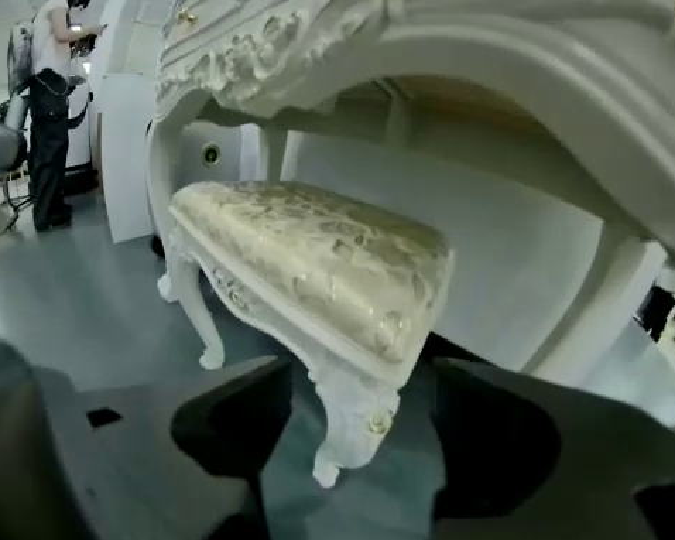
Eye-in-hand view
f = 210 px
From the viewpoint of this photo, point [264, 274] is 15 cm away.
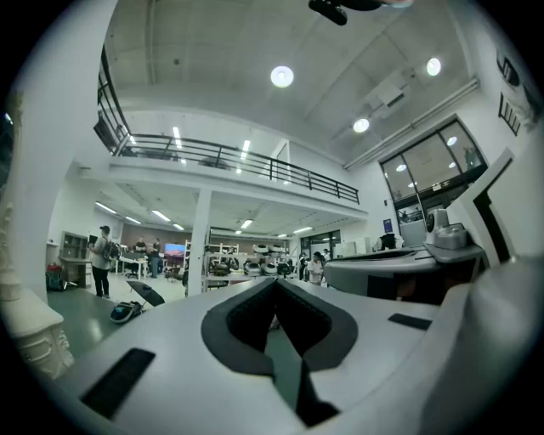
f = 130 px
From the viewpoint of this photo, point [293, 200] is 319 cm away.
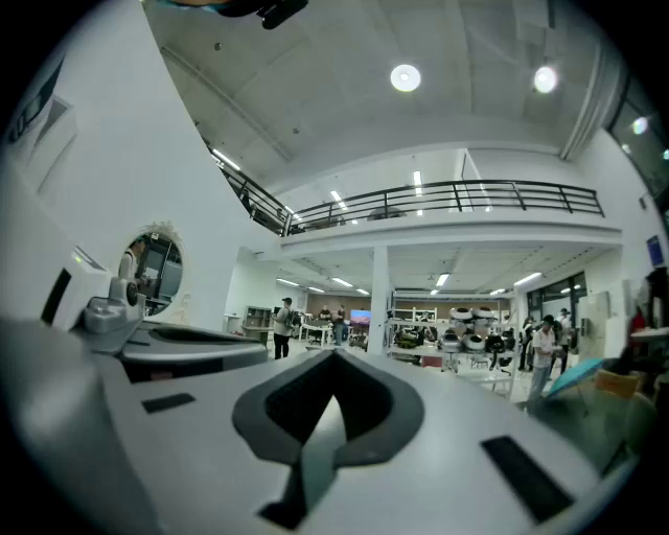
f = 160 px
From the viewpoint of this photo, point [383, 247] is 255 cm away.
